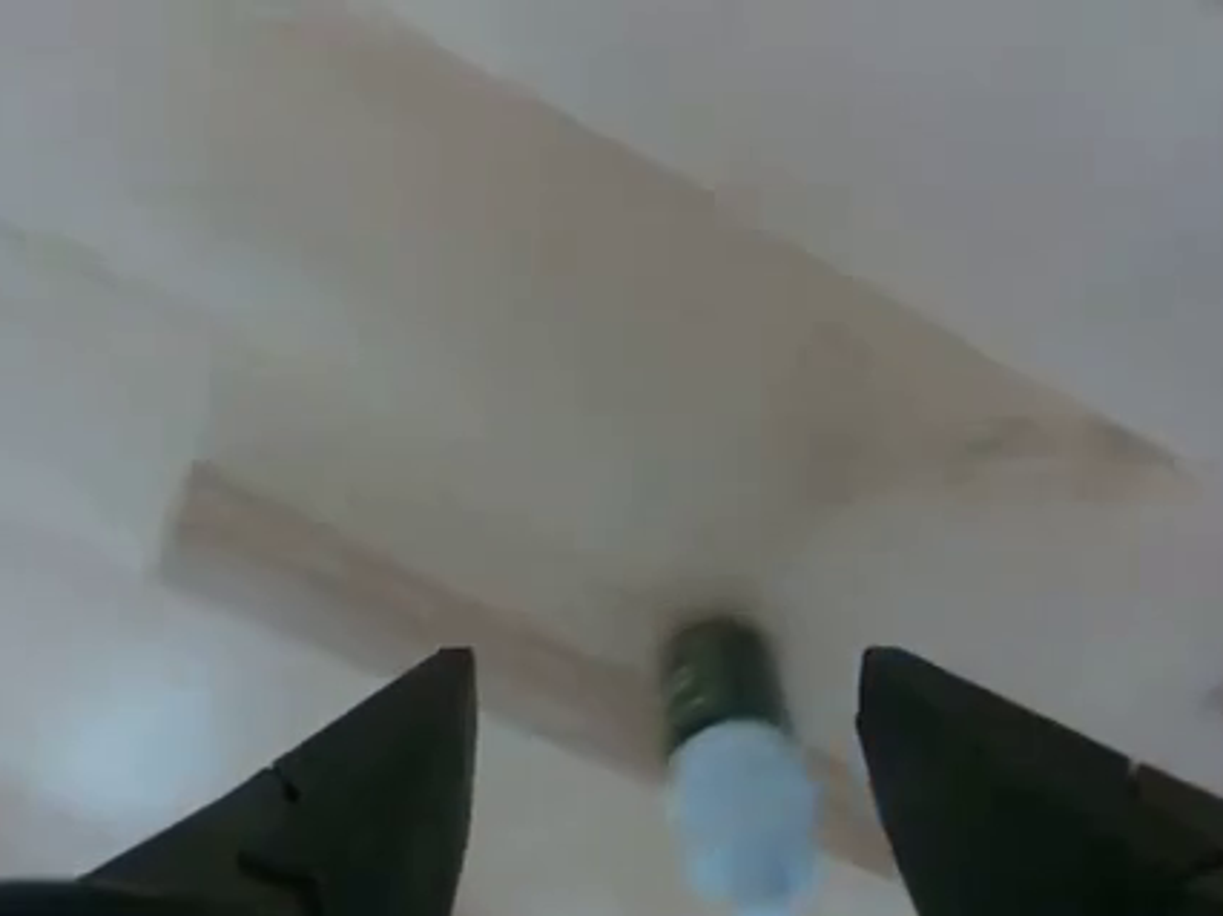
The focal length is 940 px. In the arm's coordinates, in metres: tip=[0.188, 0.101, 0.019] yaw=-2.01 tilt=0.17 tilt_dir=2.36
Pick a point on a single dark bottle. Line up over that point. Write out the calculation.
Single dark bottle: pixel (727, 753)
Going straight down, the gripper lands at: (664, 543)
Offset right in the picture ≈ 0.009 m
Offset up in the picture ≈ -0.014 m
Picture right, in the arm's axes = (cos(yaw), sin(yaw)) = (cos(-2.01), sin(-2.01)) = (-0.425, -0.905)
Picture up, in the arm's axes = (-sin(yaw), cos(yaw)) = (0.905, -0.425)
Move = offset right × picture right + offset up × picture up = 0.009 × (-0.425, -0.905) + (-0.014) × (0.905, -0.425) = (-0.016, -0.002) m
New position = tip + move = (0.188, 0.101) + (-0.016, -0.002) = (0.172, 0.099) m
Length of the move = √((-0.016)² + (-0.002)²) = 0.016 m
Lined up to begin with (within 0.02 m)? 0.016 < 0.02, so yes
